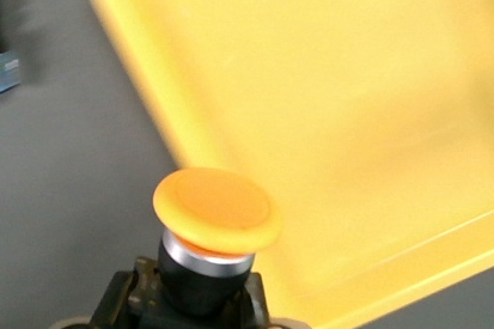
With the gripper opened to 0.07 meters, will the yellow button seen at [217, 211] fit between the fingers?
yes
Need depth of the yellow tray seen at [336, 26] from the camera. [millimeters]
321
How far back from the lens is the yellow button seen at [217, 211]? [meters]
0.134
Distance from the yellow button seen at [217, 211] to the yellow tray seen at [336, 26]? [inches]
9.0
